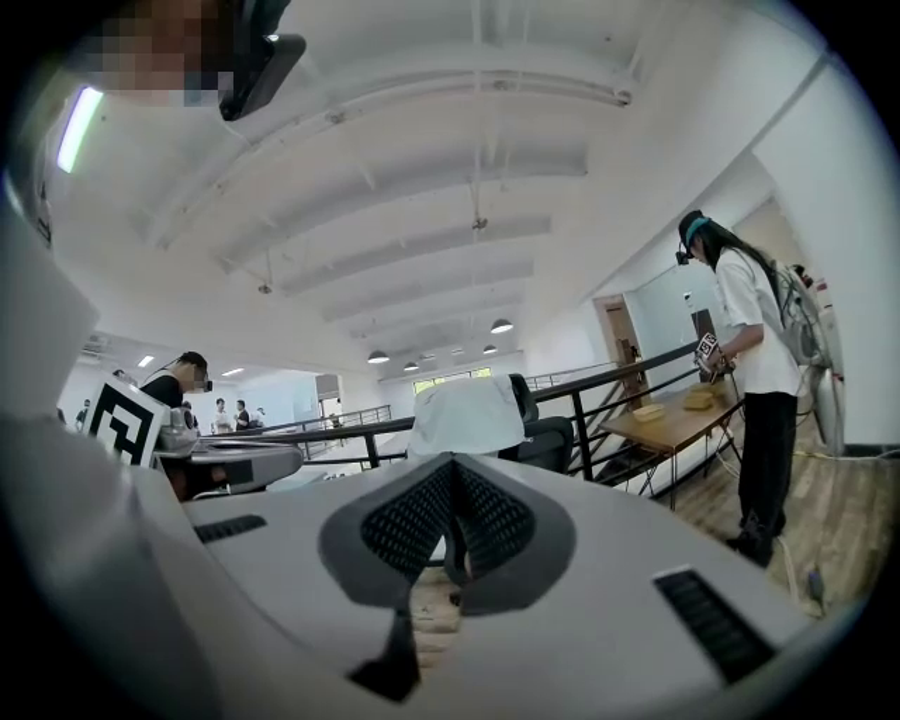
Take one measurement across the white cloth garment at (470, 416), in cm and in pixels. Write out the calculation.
Physical span ≈ 27.1 cm
Edges: (415, 422), (517, 412)
Span in pixels = √((517 − 415)² + (422 − 412)²) = 102 px
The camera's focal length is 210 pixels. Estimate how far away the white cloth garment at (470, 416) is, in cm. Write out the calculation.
Distance = focal length × physical span ÷ span in pixels = 210 × 27.1 ÷ 102 = 55.8 cm
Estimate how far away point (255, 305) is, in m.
3.548
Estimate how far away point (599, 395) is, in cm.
281.9
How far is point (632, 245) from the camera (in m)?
2.022
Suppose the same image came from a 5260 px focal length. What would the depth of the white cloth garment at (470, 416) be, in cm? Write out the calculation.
Distance = focal length × physical span ÷ span in pixels = 5260 × 27.1 ÷ 102 = 1397.5 cm
